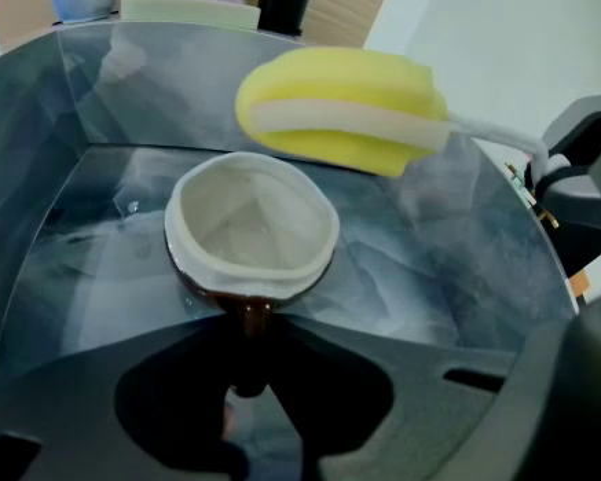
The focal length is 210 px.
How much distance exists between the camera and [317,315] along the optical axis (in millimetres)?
159

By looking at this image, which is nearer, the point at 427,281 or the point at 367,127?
the point at 367,127

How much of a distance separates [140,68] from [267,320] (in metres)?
0.221

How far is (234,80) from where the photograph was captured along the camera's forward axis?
14.8 cm

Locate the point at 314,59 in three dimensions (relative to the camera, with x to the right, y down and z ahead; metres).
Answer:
(0.009, -0.066, 0.062)

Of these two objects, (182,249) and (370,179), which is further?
(370,179)

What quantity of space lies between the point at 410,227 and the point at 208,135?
27.3 centimetres

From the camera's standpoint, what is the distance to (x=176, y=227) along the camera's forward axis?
0.300 feet

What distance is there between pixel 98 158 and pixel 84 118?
4.7 cm

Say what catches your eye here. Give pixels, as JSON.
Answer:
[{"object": "cup", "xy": [252, 227]}]

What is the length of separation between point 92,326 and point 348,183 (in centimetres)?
30.3

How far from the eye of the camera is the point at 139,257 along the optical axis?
0.124 meters

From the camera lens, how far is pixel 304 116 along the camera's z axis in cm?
6.6

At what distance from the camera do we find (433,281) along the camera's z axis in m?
0.234

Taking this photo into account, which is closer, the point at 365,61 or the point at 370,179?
the point at 365,61

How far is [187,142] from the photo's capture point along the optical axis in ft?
0.622

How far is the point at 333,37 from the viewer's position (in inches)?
9.02

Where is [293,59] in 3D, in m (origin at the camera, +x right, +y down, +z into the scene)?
(0.001, -0.067, 0.062)
